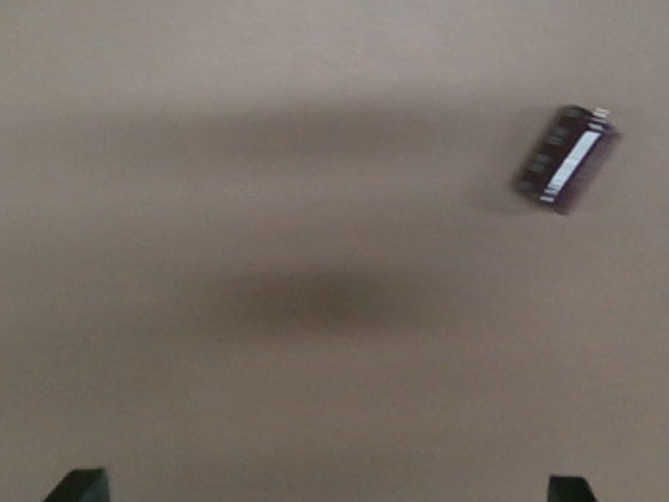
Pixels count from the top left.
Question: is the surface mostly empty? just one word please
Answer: yes

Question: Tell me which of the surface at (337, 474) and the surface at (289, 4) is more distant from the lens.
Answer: the surface at (337, 474)

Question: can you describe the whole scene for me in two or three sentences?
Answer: a plain brownish-grey surface fills most of the view, with some soft, darker shadowy bands across it. a small, dark purplish block-like object with a pale stripe lies tilted in the upper right. two dark tips, probably the gripper's fingers, poke in at the bottom edge.

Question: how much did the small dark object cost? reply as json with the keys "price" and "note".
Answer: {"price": null, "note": "can't tell the price from the photo"}

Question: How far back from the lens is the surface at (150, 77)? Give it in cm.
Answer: approx. 38 cm

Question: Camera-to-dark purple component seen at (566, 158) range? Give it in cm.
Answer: approx. 37 cm

